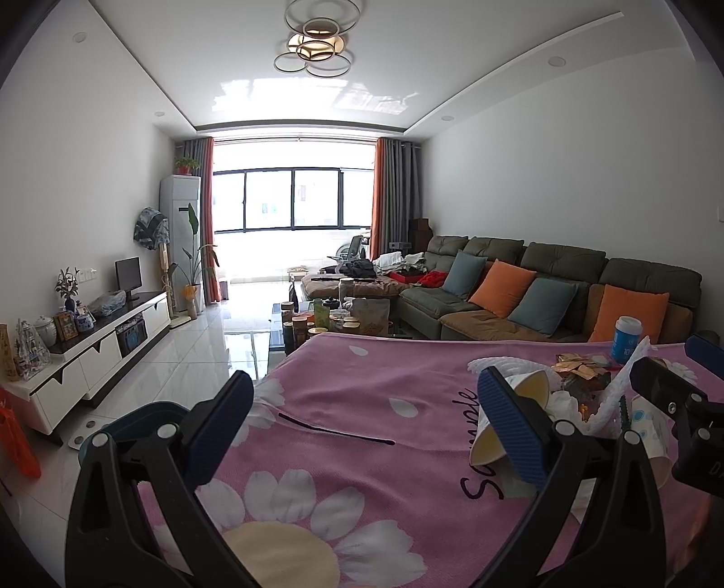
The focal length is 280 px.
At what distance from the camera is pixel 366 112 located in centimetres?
285.4

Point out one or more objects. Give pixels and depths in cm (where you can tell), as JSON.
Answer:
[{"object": "dark teal bin", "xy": [135, 420]}, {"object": "thin black stick", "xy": [388, 443], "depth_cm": 23.1}]

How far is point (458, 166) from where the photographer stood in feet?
9.615

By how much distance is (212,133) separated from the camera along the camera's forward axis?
283.5 centimetres

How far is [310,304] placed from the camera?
5.940 feet

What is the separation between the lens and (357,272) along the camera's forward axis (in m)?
3.004

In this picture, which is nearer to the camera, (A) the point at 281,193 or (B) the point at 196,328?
(B) the point at 196,328

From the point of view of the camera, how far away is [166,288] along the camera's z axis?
2.505m

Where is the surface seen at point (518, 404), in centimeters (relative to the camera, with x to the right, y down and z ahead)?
(5.1, 3.8, 7.8)

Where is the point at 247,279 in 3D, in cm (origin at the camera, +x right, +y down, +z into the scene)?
(-204.1, -21.8, 450.8)

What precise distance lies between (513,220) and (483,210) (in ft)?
1.541

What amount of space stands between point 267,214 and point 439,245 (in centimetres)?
326.6

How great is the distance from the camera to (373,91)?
2307 millimetres

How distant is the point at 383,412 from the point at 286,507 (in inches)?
5.99

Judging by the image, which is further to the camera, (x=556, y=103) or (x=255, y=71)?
(x=255, y=71)

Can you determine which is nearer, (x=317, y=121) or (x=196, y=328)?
(x=196, y=328)

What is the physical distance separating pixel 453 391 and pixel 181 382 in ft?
6.027

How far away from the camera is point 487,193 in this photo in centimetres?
248.2
